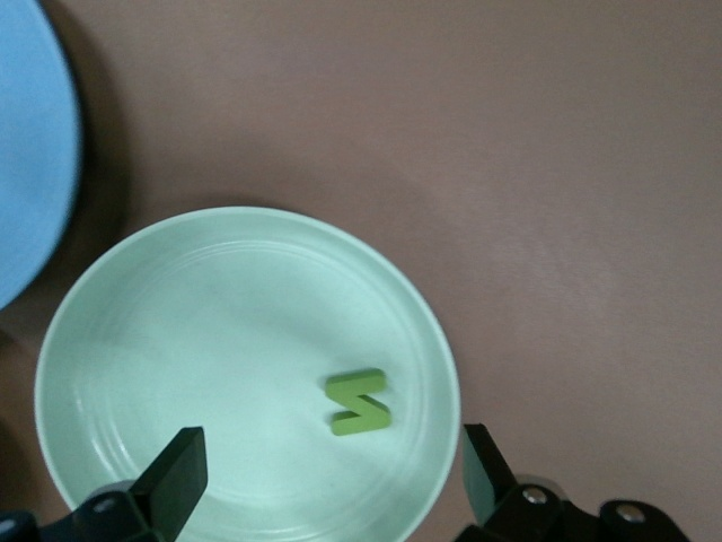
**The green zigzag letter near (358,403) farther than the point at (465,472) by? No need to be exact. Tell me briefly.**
Around 3 inches deeper.

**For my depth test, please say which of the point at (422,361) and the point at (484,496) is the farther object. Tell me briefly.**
The farther one is the point at (422,361).

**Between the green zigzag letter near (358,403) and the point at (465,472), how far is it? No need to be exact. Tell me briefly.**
About 3 inches.

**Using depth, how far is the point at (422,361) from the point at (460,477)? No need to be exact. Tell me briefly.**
About 3 inches, straight-line.

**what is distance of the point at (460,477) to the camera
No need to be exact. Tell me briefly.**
Roughly 10 inches from the viewpoint.

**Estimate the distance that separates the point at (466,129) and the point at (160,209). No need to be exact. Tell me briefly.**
Somewhere around 6 inches.

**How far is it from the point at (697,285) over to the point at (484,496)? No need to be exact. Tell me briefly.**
Estimated: 8 inches.

